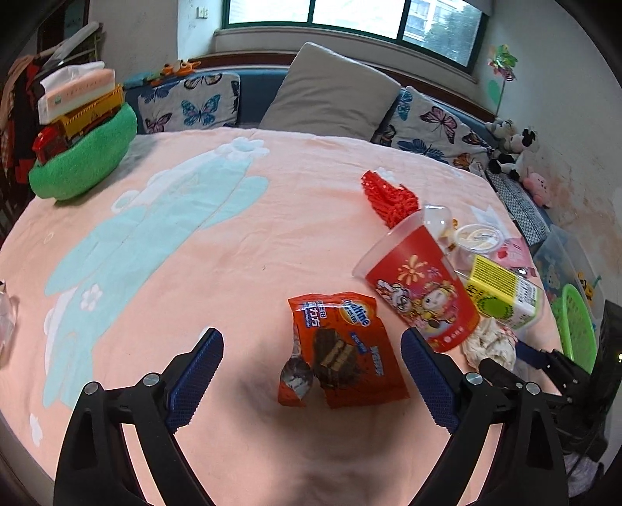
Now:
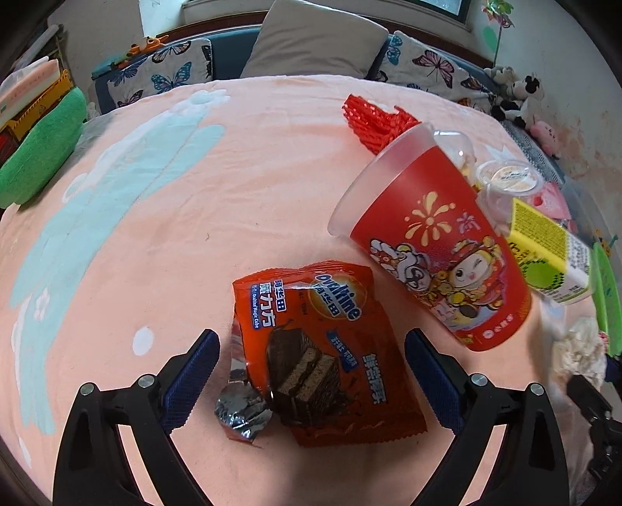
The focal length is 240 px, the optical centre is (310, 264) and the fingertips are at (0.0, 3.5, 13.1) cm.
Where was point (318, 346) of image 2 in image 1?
[344, 339]
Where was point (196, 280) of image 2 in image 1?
[256, 296]
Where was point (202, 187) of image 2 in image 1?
[256, 230]
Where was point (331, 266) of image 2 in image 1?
[351, 295]
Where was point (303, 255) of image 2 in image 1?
[331, 286]
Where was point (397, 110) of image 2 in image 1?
[402, 187]
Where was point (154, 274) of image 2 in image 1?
[218, 289]
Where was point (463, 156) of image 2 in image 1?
[444, 224]
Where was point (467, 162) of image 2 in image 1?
[447, 228]
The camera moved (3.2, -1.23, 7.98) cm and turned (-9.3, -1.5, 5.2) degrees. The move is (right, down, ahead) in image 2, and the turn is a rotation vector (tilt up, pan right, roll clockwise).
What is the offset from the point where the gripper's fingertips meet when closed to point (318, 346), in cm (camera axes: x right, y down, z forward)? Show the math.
Match in image 1: (344, 339)
Lens distortion: small
With the camera's turn undone = (344, 339) rotated by (9.3, 1.5, -5.2) degrees = (354, 295)
Parallax in y = 295 - 346 = -51 px
Pixels from centre = 295 - 264 = 31 px
Depth = (focal length * move down - pixels from centre * move ahead) / parallax = (240 * (-1.23) - 31 * 7.98) / (-51) = (-295.2 - 247.38) / (-51) = -542.58 / (-51) = 10.6 cm
Right of the camera ≈ 0.4 cm
Down from the camera ≈ 3.8 cm
Offset = (right, down, depth) - fingertips = (0.4, 3.8, 10.6) - (0.0, 3.5, 13.1) = (0.4, 0.3, -2.5) cm
Between the fingers? yes
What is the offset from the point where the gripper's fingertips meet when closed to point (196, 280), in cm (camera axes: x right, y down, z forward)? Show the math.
Match in image 1: (256, 296)
Lens distortion: too large to triangulate
Depth by eye ≈ 14.6 cm
Right of the camera ≈ -7.6 cm
Down from the camera ≈ 1.0 cm
Offset = (right, down, depth) - fingertips = (-7.6, 1.0, 14.6) - (0.0, 3.5, 13.1) = (-7.6, -2.5, 1.5) cm
Between the fingers? no
